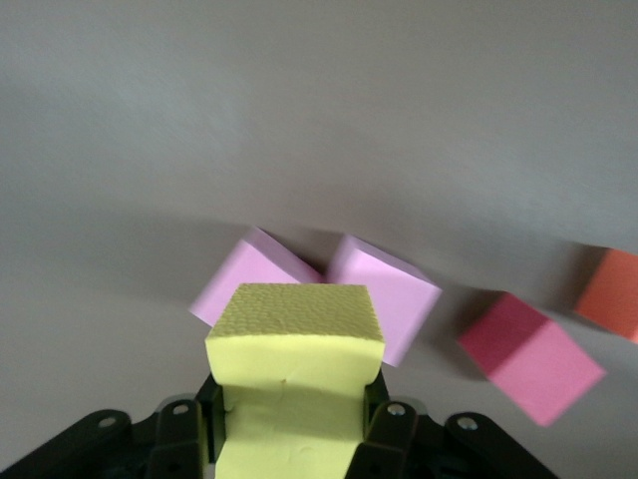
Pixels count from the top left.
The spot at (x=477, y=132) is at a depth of 0.292 m.
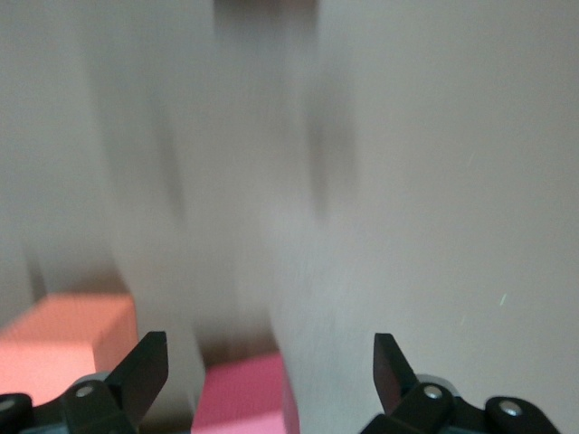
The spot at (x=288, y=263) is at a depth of 0.250 m.
